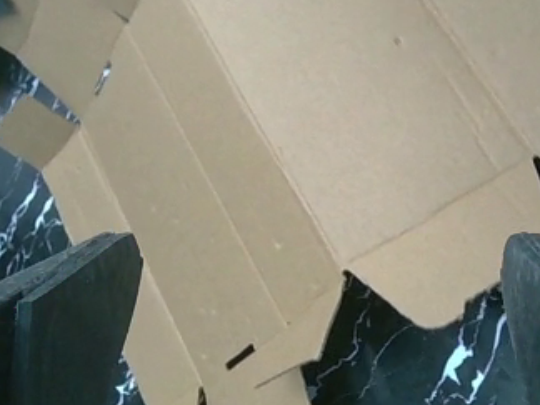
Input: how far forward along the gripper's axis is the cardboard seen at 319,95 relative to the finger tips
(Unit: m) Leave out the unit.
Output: 0.127
